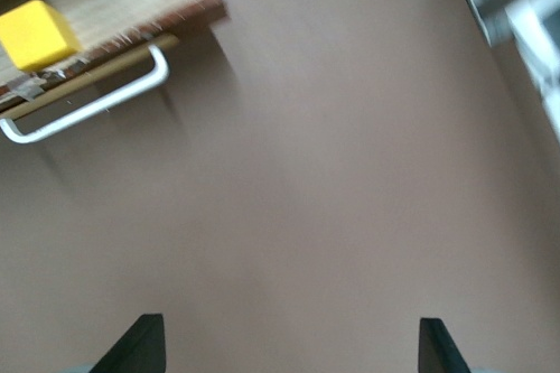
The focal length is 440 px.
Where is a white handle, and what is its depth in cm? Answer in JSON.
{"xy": [158, 74], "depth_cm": 43.7}
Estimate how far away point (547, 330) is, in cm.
65.3
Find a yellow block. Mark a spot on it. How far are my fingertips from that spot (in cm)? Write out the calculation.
Where the fingertips would meet: at (295, 328), depth ≈ 16.4 cm
Yellow block: at (36, 35), depth ≈ 39.5 cm
Ahead = object depth − fingertip depth = 39.5 − 16.4 = 23.1 cm
Right of the fingertips ≈ -25.4 cm
Down from the fingertips ≈ -18.5 cm
Distance = √(ahead² + right² + down²) = √(23.1² + (-25.4)² + (-18.5)²) = 39.0 cm
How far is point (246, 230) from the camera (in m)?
0.596
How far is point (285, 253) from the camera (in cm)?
60.3
